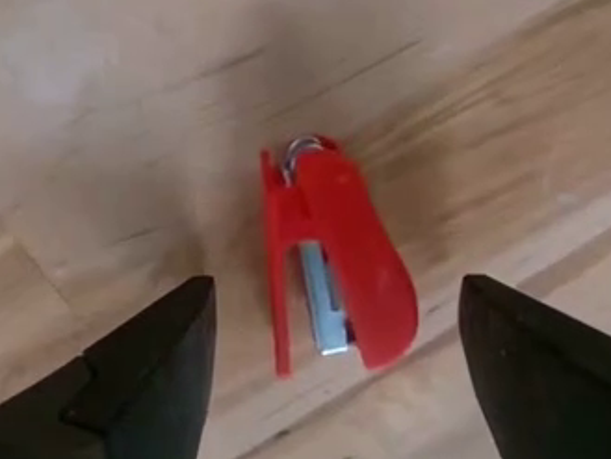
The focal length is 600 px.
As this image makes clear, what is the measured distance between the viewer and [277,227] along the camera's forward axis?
3.87 inches

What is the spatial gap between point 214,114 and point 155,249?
0.090 ft

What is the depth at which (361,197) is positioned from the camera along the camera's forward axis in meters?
0.094

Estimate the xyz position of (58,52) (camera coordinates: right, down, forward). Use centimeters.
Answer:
(-4.2, -3.0, 9.8)

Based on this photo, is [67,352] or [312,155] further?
[67,352]

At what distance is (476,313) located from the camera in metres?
0.099

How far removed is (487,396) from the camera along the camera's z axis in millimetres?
97

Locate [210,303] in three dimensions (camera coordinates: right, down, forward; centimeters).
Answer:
(-1.6, 1.2, 10.0)

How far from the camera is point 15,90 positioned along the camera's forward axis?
0.099 metres

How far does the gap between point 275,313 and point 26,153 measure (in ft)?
0.173

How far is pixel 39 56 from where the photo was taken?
0.098 m

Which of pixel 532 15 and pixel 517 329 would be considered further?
pixel 532 15

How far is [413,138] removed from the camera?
0.111 m

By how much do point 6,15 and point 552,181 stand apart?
103 mm

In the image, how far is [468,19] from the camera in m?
0.106

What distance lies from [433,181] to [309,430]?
57 mm

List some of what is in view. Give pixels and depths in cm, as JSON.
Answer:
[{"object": "small red stapler", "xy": [335, 255], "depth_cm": 9.4}]
